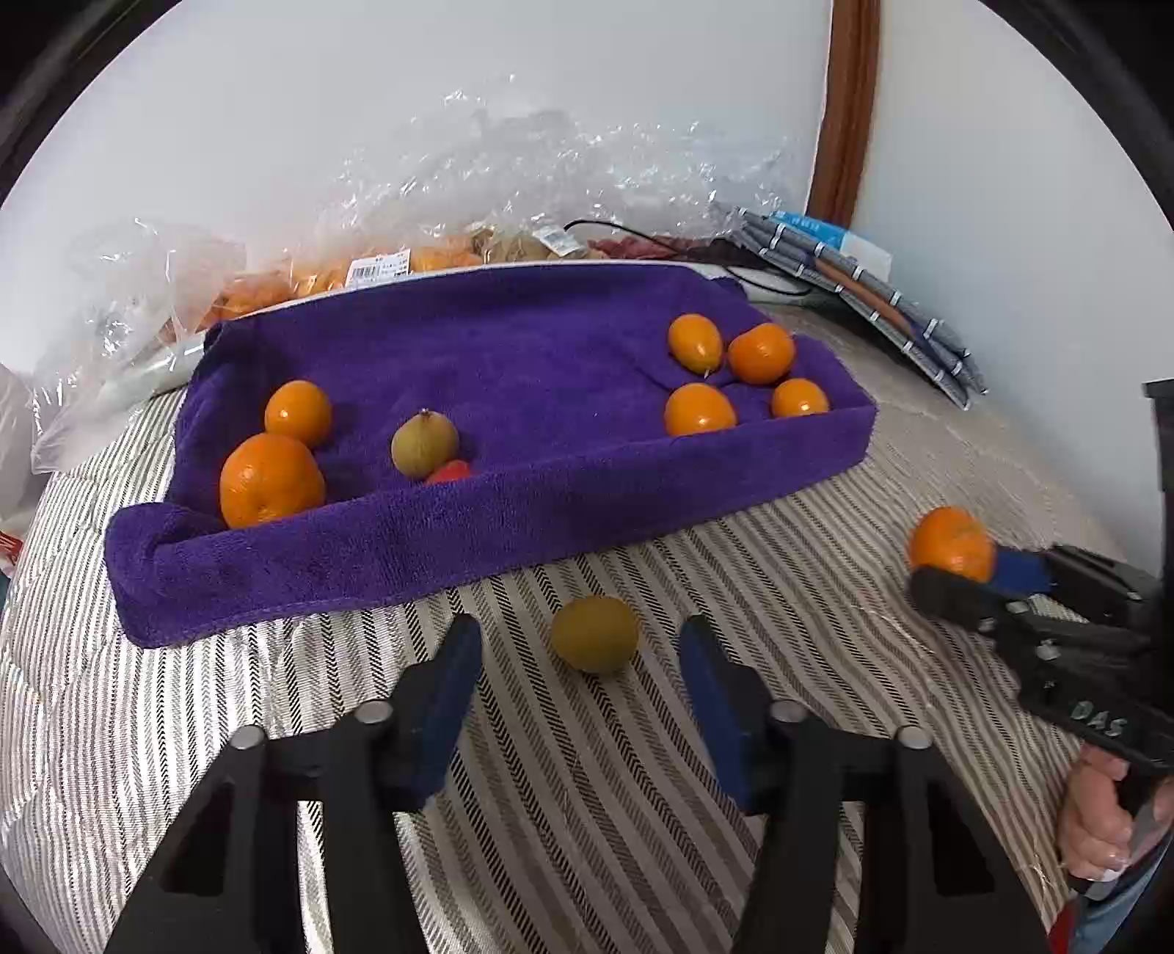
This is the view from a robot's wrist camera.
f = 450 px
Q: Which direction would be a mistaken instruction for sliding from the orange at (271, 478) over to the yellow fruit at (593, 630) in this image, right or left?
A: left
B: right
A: A
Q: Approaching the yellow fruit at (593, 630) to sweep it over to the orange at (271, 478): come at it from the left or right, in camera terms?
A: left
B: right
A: B
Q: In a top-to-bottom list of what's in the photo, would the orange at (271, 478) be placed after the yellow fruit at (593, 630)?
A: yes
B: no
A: B
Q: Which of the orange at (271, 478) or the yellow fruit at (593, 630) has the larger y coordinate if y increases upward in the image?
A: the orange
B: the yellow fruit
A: A
